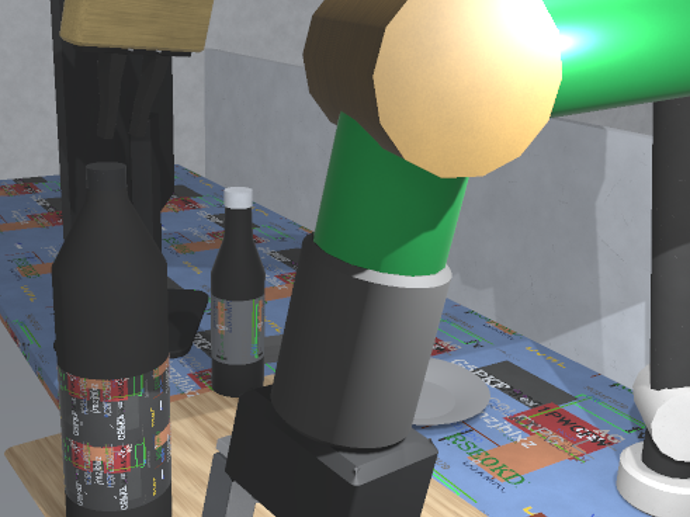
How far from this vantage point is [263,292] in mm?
944

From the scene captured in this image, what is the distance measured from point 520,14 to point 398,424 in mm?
153

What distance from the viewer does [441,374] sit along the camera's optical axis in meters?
1.02

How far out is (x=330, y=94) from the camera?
0.991 feet

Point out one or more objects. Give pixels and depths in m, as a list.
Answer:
- bottle [238,302]: 0.924 m

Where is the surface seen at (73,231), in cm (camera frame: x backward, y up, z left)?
(-63.9, 2.1, 20.4)

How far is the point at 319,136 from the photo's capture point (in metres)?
1.68

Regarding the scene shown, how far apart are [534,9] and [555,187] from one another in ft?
3.09

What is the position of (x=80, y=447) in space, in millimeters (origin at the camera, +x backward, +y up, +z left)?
(-670, -148, 207)

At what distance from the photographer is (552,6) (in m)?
0.29

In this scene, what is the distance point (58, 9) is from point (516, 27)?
58.8cm

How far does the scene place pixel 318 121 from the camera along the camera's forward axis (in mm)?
1672

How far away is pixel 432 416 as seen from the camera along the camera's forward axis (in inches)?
36.68

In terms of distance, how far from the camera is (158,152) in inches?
42.97
